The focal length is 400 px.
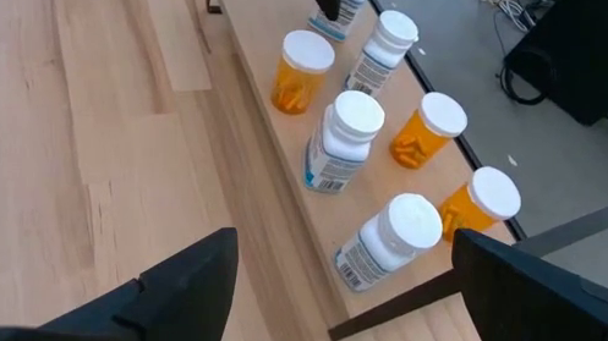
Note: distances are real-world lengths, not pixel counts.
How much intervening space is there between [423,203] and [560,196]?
183.0 centimetres

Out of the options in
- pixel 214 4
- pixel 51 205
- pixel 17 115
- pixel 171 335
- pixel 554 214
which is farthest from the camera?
pixel 554 214

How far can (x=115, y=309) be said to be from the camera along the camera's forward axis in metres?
0.06

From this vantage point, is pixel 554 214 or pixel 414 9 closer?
pixel 554 214

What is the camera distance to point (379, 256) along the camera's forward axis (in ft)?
0.87

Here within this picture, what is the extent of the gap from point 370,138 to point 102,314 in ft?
0.83

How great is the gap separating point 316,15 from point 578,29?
1930mm

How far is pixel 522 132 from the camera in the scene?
6.240 ft

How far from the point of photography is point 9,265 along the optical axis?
289mm

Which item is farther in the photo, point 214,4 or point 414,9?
point 414,9

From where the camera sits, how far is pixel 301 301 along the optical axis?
33.9 centimetres

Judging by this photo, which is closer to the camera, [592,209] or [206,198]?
[206,198]

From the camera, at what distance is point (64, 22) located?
418 millimetres

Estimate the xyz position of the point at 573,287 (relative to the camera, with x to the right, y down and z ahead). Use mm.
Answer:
(48, 21, 69)

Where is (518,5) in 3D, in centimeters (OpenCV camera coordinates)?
(140.4, -108.1, 255.2)

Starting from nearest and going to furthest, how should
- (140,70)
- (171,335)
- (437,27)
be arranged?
(171,335) → (140,70) → (437,27)

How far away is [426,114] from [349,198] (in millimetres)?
99

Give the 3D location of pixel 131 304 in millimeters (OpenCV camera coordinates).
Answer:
(-28, 22, 64)

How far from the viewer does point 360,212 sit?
1.145ft

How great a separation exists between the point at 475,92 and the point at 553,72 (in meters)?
0.40

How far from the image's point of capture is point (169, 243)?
13.05 inches

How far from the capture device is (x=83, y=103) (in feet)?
1.23

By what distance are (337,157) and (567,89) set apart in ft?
7.15
